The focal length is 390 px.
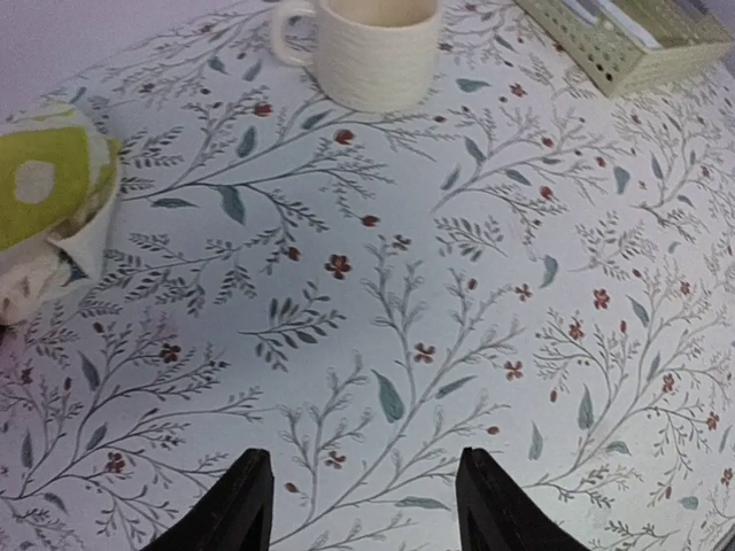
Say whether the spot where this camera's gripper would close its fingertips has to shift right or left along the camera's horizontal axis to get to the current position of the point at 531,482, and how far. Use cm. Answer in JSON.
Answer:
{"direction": "right", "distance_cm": 11.0}

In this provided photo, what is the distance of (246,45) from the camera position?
321mm

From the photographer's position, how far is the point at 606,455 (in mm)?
222

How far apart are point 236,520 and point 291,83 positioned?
322 millimetres

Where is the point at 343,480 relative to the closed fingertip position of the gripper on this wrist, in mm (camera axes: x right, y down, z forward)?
(-13, 77, 122)

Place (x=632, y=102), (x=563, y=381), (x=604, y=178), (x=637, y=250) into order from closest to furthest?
(x=563, y=381), (x=637, y=250), (x=604, y=178), (x=632, y=102)

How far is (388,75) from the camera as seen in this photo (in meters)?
0.257

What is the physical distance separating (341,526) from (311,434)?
0.063m

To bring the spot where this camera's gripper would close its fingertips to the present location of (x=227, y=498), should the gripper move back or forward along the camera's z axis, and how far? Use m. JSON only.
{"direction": "back", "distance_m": 0.026}

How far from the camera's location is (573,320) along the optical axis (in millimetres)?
253

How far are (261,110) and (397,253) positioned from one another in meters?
0.164

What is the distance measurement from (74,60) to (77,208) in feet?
0.720

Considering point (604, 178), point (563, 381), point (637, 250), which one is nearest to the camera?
point (563, 381)

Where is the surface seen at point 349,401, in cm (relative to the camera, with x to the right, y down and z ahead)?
(-0.9, 8.0, 23.1)

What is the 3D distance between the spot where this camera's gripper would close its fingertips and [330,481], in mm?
145

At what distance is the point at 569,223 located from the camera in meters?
0.277

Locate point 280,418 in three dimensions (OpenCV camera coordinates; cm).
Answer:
(-5.1, 9.1, 22.6)

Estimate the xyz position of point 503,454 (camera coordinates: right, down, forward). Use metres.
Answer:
(0.090, 0.119, 0.223)

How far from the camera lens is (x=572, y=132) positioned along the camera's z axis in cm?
30.6

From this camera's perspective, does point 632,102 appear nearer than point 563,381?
No

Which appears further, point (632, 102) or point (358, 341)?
point (632, 102)

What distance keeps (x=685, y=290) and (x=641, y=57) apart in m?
0.214

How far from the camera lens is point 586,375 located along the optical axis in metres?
0.240

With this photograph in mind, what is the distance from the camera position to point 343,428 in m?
0.226

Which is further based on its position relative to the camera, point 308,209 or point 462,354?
point 308,209

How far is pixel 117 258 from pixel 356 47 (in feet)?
0.749

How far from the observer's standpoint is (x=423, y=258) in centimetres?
26.2
